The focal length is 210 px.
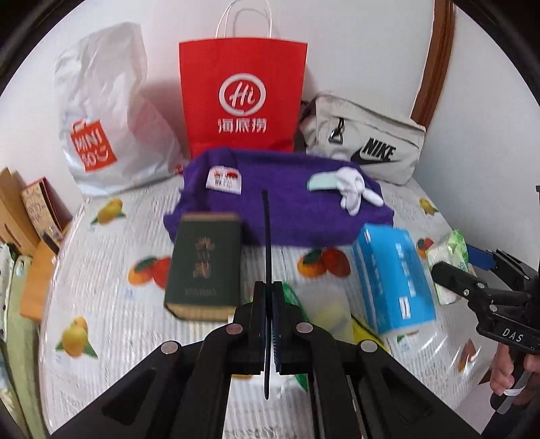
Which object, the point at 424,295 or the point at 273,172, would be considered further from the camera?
the point at 273,172

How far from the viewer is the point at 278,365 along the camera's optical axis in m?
0.064

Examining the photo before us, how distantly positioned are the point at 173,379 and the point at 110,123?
0.344 m

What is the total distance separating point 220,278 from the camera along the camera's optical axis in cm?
19.7

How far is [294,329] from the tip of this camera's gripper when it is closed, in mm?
59

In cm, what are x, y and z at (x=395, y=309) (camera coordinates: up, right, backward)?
(-8.5, 14.7, -19.3)

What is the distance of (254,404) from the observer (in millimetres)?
167

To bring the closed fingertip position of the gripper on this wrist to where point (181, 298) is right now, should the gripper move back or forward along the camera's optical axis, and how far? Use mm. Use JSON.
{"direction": "forward", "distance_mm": 49}

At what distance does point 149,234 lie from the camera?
29.2 centimetres

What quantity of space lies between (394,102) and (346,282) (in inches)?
23.87

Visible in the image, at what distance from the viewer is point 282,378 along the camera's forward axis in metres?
0.189

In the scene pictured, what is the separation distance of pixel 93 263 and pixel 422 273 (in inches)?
19.33

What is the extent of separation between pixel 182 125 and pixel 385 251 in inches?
18.58

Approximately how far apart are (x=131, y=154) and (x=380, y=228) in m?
0.413

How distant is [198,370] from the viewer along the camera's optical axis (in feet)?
0.165

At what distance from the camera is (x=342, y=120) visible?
1.259 ft

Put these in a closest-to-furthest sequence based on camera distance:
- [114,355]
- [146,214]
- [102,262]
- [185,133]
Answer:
1. [114,355]
2. [102,262]
3. [146,214]
4. [185,133]

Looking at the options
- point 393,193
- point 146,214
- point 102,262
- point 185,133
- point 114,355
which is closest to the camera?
point 114,355

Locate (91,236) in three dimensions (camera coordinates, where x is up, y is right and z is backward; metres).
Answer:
(-0.004, -0.312, -0.273)

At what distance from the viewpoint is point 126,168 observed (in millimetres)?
292

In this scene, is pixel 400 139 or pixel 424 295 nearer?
pixel 424 295

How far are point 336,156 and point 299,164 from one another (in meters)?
0.091

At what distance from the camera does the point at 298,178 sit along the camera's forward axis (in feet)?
1.325

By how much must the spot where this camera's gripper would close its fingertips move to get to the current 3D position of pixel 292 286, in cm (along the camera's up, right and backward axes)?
(-3.3, 3.5, -13.6)

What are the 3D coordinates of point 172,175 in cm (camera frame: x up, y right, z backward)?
(12.0, -19.1, -38.0)

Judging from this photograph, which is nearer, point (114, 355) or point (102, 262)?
point (114, 355)

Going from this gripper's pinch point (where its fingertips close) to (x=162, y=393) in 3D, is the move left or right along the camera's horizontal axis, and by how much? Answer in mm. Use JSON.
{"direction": "left", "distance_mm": 29}
